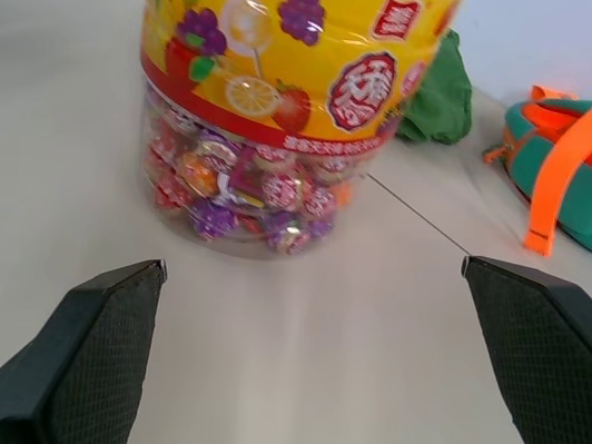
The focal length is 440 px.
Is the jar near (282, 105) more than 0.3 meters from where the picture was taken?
No.
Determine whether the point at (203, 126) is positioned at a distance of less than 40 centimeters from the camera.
Yes.
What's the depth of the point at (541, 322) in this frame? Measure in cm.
7.2 centimeters.
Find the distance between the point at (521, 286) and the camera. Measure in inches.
3.1 inches.
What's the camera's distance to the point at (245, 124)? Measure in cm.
19.0 centimeters.
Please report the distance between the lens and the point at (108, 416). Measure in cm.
6.9 centimeters.
